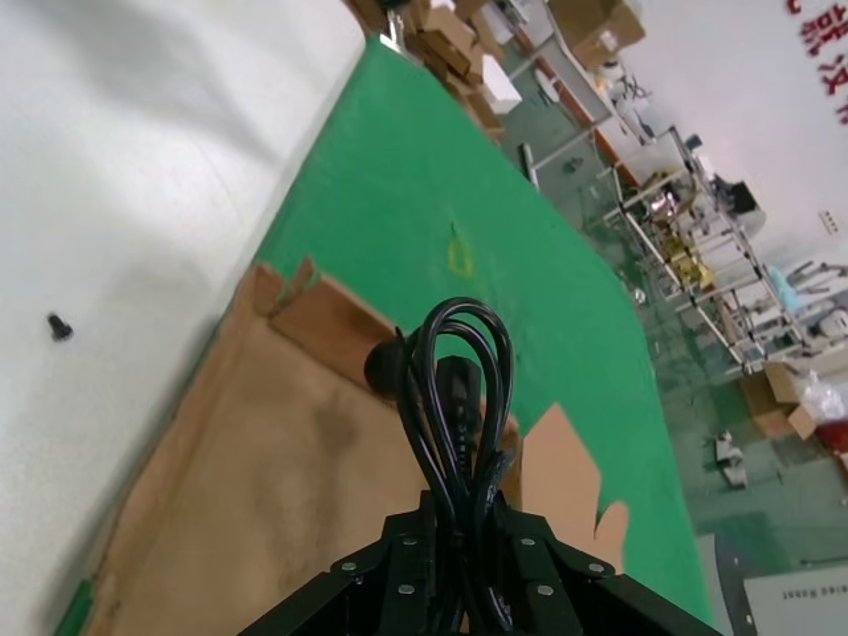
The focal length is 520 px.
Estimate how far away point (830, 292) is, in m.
5.143
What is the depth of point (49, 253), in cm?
24.2
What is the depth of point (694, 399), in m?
3.675
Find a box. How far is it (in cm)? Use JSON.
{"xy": [773, 398], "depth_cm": 459.7}
